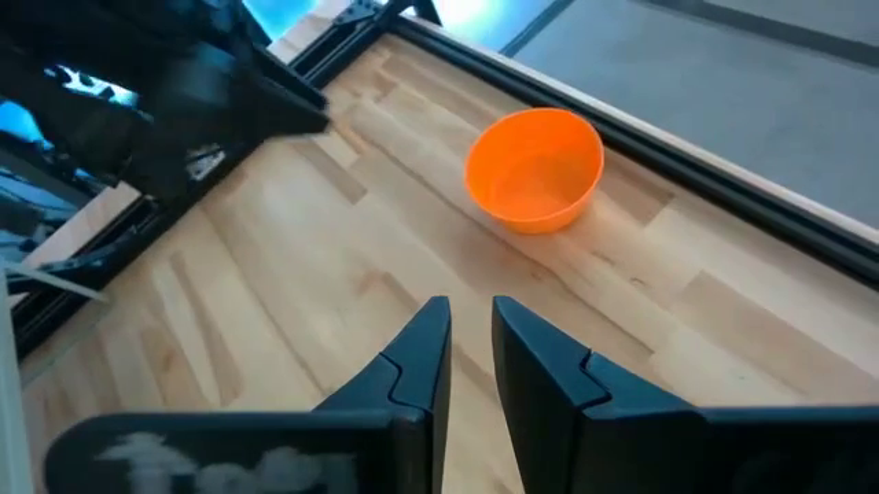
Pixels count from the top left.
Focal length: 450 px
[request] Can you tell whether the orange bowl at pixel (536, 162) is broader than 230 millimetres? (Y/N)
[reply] N.
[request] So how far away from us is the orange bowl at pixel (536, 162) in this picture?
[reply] About 0.435 metres.
